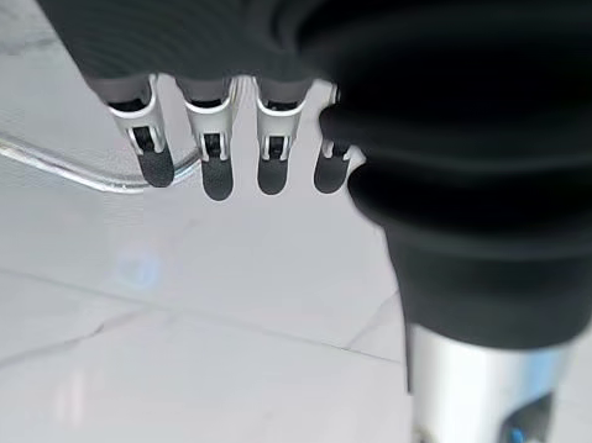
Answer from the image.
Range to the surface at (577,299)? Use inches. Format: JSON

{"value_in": 2.5}

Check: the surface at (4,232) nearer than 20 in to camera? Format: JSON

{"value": true}

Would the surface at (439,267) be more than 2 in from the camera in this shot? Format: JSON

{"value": true}

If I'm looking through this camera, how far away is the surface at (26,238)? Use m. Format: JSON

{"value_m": 0.398}

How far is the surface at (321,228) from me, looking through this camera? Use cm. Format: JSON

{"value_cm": 58.7}

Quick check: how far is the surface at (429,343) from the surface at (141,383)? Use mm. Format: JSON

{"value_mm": 498}

